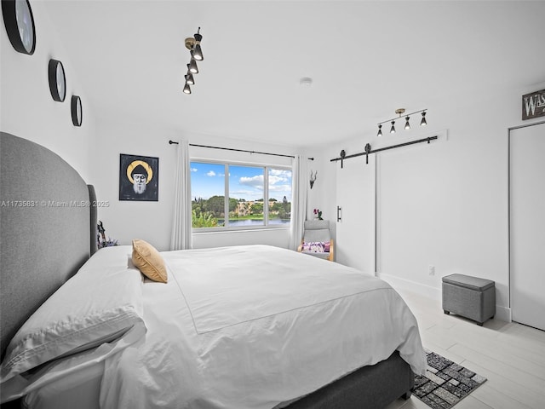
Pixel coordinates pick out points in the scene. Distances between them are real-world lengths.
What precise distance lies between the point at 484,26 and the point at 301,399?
266 centimetres

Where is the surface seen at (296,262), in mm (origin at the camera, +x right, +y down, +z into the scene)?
(226, 543, 2354)

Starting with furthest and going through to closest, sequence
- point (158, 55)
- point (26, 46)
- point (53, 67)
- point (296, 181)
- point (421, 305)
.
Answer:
point (296, 181), point (421, 305), point (158, 55), point (53, 67), point (26, 46)

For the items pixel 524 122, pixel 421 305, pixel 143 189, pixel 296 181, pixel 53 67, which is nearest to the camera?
pixel 53 67

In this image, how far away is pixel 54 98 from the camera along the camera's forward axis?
1729 millimetres

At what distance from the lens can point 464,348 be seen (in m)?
2.31

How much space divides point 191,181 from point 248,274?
276cm

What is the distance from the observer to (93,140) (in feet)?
11.2

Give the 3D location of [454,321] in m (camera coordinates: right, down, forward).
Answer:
(2.04, 1.31, 2.84)

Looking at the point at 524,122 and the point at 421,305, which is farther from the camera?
the point at 421,305

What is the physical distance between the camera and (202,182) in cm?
464

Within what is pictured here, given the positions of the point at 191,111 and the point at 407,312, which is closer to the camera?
the point at 407,312

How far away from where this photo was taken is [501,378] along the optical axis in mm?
1904

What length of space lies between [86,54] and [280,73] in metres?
1.66

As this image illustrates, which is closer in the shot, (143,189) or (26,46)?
(26,46)

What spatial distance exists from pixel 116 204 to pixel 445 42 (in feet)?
13.9

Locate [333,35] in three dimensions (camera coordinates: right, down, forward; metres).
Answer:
(0.45, -1.25, 1.88)

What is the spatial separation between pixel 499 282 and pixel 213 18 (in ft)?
12.7

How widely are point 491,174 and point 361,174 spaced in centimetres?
191

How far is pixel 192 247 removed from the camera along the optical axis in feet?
13.7

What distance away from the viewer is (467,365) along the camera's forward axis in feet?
6.78

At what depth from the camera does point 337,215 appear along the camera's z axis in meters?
5.14

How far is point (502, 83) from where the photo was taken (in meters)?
2.62
